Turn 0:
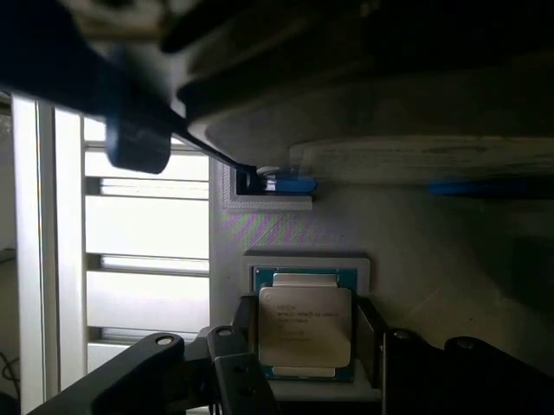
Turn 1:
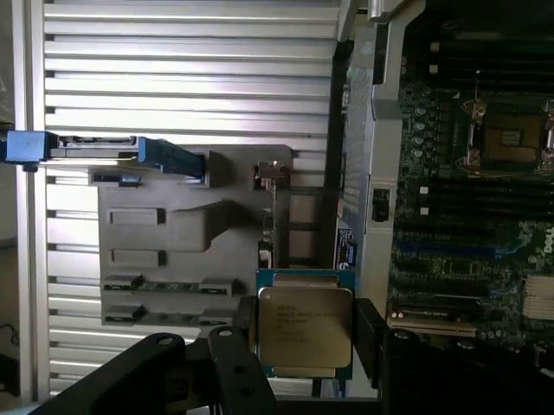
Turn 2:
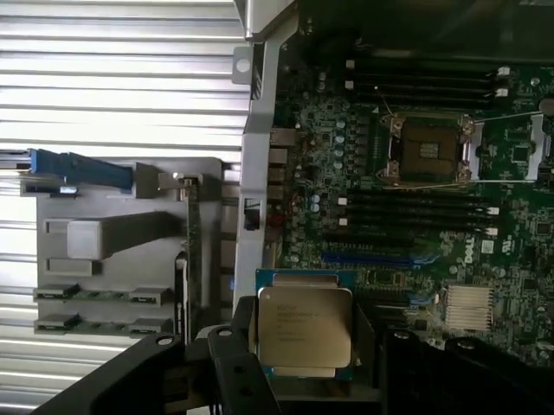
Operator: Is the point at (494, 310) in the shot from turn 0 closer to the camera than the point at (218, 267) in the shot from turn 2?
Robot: Yes
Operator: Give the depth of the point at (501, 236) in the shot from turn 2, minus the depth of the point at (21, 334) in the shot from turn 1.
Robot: -59 mm
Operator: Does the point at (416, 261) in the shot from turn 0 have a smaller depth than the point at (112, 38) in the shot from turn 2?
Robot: Yes
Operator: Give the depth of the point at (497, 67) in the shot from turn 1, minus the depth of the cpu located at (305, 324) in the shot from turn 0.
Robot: 184 mm
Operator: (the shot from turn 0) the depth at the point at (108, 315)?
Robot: 180 mm
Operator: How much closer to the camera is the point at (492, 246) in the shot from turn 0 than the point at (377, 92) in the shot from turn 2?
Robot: 189 mm
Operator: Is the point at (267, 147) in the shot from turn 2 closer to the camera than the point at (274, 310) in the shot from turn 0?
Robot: No
